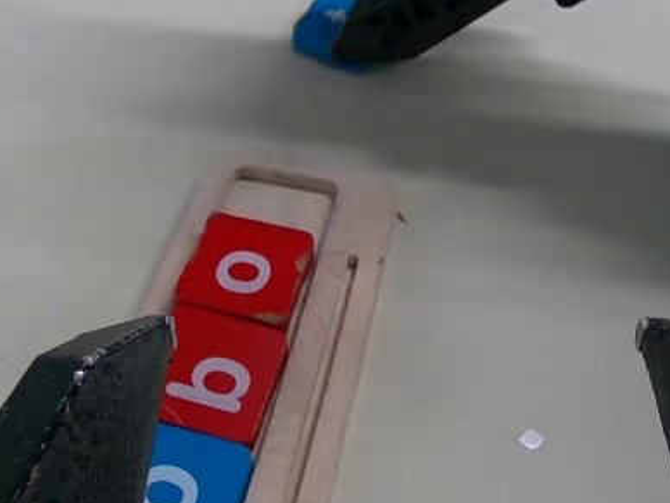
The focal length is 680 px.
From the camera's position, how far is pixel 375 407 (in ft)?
0.548

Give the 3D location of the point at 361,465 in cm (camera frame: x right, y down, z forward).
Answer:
(0.6, 5.0, 15.7)

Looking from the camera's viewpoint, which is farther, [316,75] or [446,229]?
[316,75]

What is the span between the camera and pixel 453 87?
0.239 m

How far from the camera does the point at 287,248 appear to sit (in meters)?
0.184

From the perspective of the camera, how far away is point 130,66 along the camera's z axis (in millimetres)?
235

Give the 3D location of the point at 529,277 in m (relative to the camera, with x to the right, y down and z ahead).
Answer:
(0.055, 0.007, 0.192)

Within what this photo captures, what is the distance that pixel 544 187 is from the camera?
8.41 inches

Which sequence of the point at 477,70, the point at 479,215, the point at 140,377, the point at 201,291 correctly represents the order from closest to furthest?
the point at 140,377 < the point at 201,291 < the point at 479,215 < the point at 477,70

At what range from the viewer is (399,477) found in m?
0.156

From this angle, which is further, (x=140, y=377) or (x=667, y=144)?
(x=667, y=144)

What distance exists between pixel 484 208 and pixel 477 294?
3.2 centimetres

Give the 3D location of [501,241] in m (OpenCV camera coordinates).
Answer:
(0.049, -0.003, 0.200)

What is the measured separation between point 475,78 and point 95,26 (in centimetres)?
13.5

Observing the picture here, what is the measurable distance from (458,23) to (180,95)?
0.094 m

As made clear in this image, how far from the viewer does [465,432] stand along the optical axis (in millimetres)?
163

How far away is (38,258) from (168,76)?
0.080 m

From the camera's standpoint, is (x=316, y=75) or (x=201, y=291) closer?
(x=201, y=291)

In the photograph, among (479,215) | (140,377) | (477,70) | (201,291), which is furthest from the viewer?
(477,70)

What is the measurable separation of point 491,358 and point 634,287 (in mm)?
50

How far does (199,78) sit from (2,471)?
19.1 centimetres

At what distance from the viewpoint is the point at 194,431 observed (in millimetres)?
153

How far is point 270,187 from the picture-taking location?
207 millimetres
